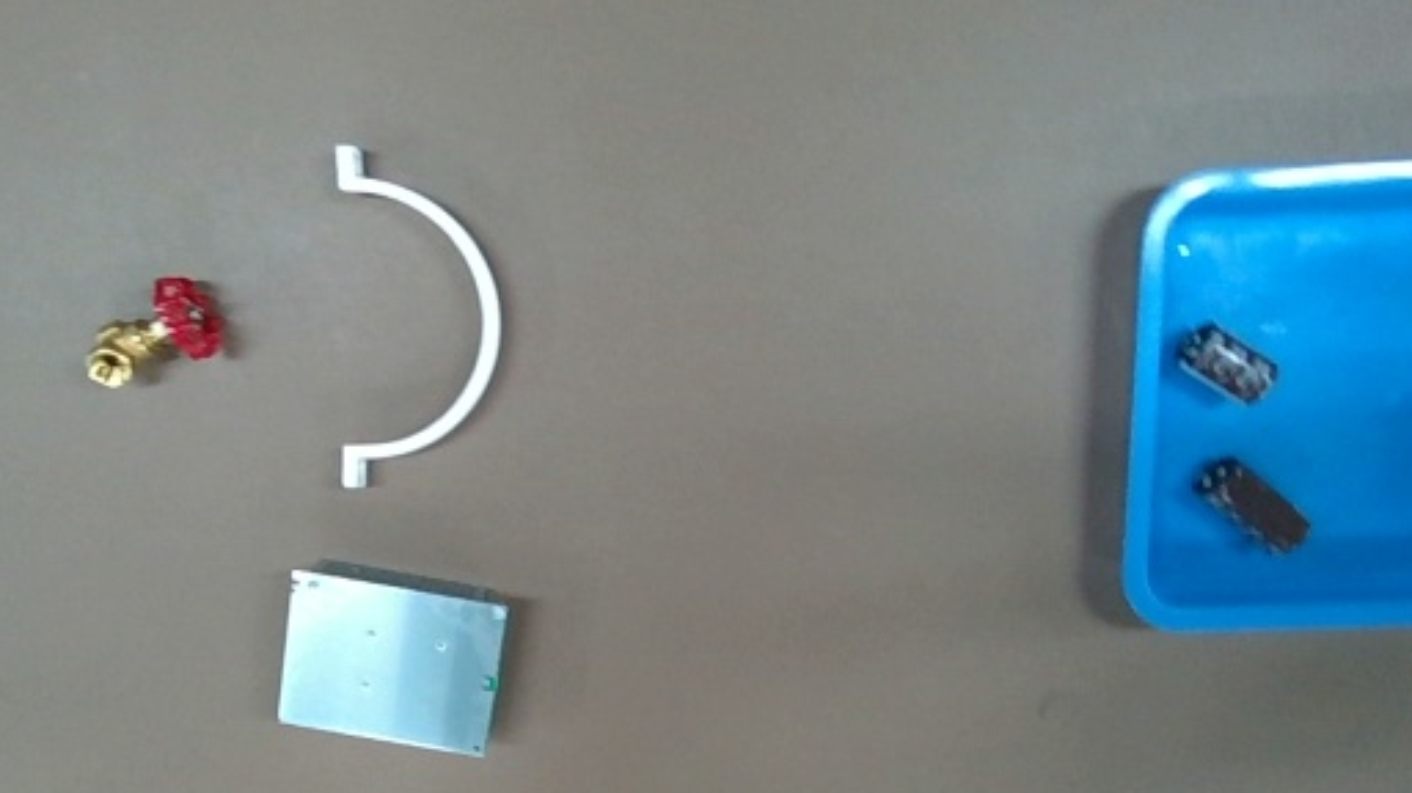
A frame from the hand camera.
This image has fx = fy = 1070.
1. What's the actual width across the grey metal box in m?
Width-wise, the grey metal box comes in at 0.130 m.
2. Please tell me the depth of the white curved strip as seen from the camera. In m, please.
The depth at the white curved strip is 0.615 m.
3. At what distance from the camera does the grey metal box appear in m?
The photo places the grey metal box at a depth of 0.647 m.
